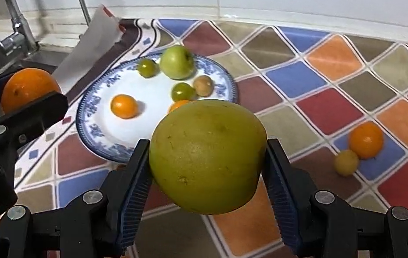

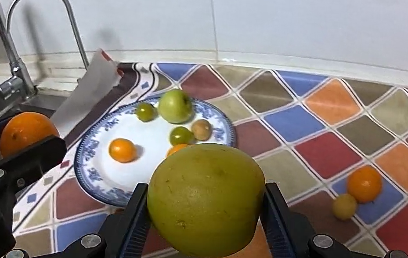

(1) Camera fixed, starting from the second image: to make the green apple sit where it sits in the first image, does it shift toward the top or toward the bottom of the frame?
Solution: toward the top
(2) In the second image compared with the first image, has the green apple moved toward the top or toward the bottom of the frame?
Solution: toward the bottom
